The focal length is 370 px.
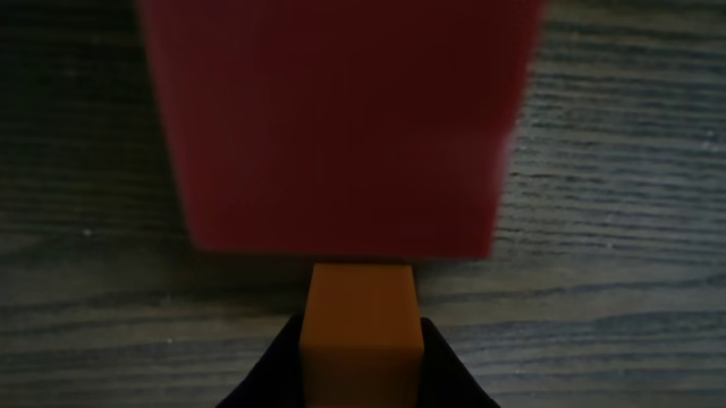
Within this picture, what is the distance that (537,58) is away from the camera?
0.072m

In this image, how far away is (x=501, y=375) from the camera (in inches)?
4.58

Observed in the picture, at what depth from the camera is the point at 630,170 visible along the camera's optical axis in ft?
0.270

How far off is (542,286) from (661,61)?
5.8 centimetres

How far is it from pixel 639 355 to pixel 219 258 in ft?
0.415

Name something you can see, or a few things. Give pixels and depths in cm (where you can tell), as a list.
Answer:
- large red cube [342, 118]
- small orange cube [360, 330]: 7.8 cm

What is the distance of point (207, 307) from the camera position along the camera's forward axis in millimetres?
107

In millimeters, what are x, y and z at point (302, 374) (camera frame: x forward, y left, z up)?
(79, 11, -37)

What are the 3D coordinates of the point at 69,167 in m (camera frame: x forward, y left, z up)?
(0.087, 0.068, 0.009)

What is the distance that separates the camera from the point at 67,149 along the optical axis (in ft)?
0.277

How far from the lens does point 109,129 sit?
82 millimetres

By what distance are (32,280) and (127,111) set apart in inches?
2.54

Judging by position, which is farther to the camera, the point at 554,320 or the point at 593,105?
the point at 554,320

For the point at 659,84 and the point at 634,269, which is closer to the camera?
the point at 659,84

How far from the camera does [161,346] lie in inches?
4.54

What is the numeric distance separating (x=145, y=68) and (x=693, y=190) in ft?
0.408

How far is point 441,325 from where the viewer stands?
107 millimetres

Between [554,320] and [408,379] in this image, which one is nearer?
[408,379]
